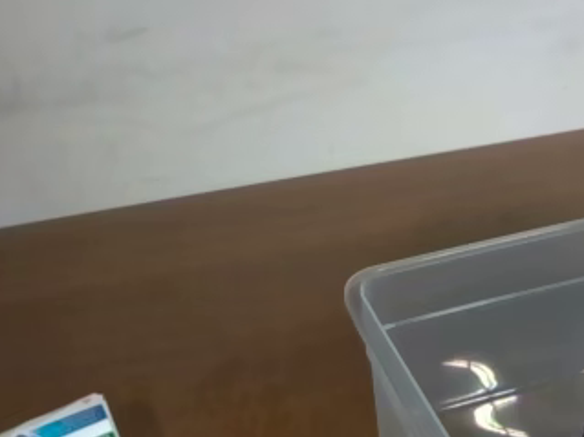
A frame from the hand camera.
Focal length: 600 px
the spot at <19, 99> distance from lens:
552 millimeters
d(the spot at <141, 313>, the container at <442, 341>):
237 millimeters
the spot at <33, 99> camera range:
555 millimeters
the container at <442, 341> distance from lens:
300 millimeters
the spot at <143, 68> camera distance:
561 millimeters
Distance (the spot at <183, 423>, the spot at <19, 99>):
365 millimeters
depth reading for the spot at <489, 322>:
303 millimeters
